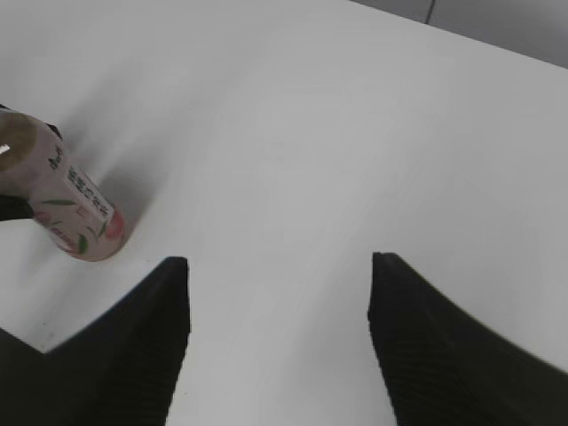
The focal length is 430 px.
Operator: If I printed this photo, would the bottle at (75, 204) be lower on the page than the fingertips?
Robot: No
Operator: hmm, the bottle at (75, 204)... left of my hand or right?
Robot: Left
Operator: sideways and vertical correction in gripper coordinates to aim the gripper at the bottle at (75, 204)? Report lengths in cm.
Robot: Left 16.2 centimetres, then down 7.9 centimetres
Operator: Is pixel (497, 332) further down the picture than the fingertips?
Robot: Yes
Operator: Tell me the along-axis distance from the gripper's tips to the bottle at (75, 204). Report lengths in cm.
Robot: 22.5 centimetres
